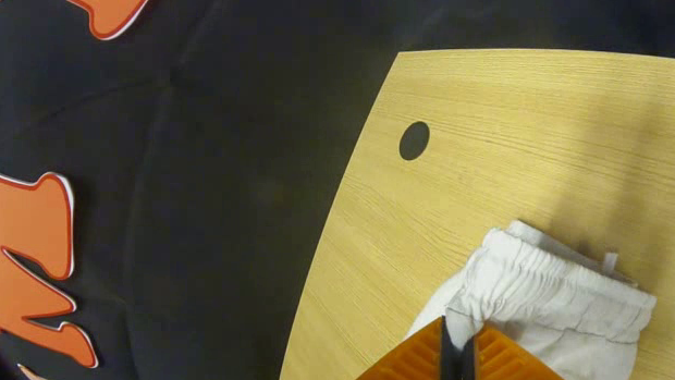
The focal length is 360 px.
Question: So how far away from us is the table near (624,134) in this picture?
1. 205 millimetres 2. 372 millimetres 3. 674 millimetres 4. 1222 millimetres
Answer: 1

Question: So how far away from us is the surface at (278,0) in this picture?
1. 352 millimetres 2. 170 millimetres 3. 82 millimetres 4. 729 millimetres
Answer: 1

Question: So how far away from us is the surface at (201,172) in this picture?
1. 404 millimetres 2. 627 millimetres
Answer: 1

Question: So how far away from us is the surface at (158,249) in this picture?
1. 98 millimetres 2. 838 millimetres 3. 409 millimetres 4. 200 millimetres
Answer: 3

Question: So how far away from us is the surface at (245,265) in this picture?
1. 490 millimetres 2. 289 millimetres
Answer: 1

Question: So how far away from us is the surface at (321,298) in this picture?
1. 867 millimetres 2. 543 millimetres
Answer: 2

